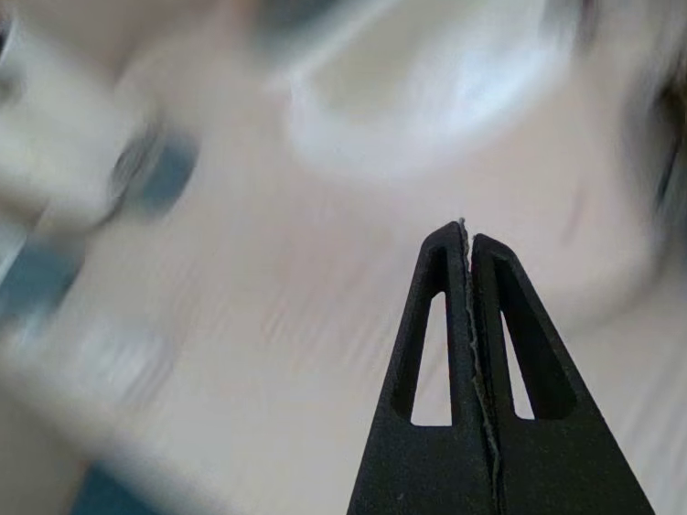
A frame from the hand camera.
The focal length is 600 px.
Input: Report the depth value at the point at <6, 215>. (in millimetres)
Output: about 1084 millimetres
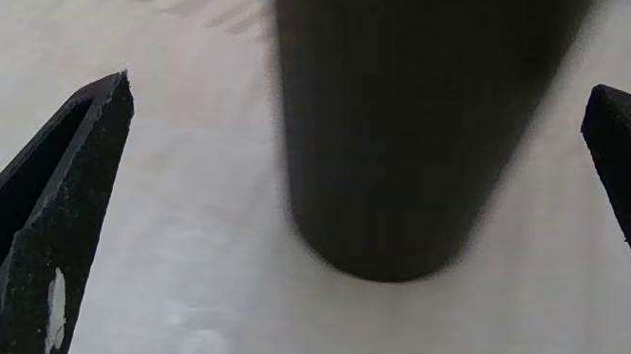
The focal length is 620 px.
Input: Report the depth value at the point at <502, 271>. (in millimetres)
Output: about 194 millimetres
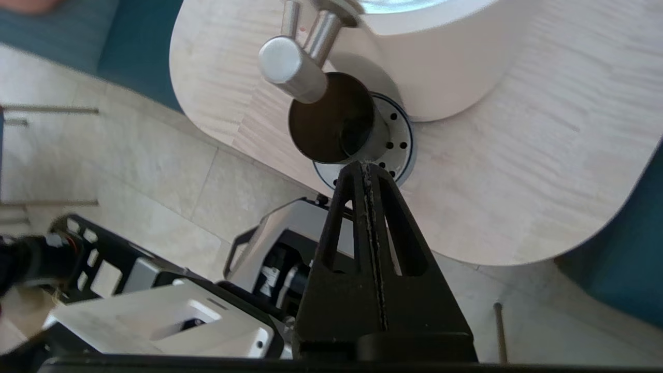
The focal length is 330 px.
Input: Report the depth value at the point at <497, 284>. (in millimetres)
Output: about 1020 millimetres
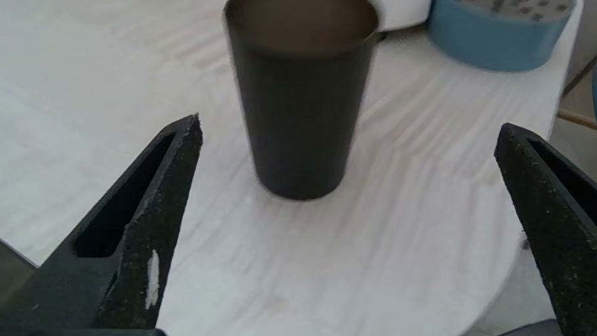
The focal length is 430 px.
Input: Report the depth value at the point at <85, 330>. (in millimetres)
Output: about 66 millimetres
